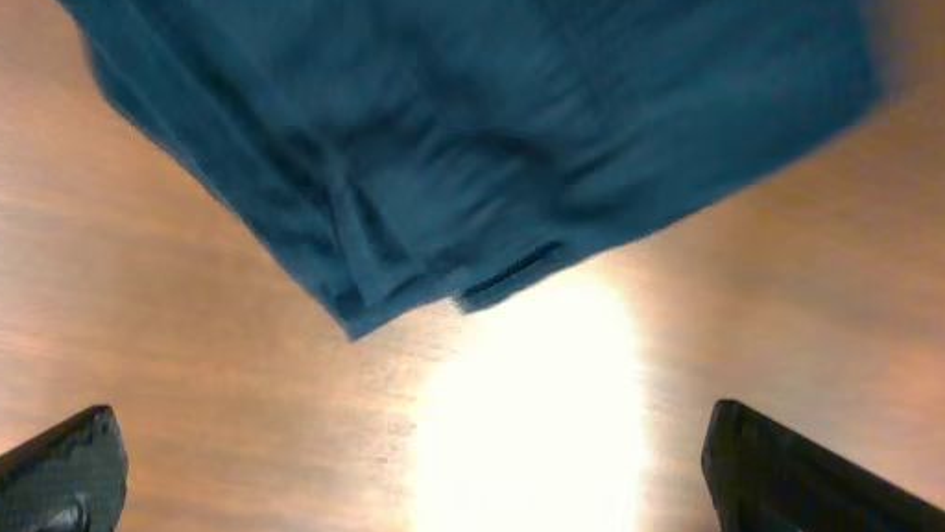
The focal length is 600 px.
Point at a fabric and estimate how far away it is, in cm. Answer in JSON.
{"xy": [464, 76], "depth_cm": 22.9}
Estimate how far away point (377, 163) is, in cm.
23.3
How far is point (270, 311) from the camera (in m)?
0.278
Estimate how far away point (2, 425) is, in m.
0.276
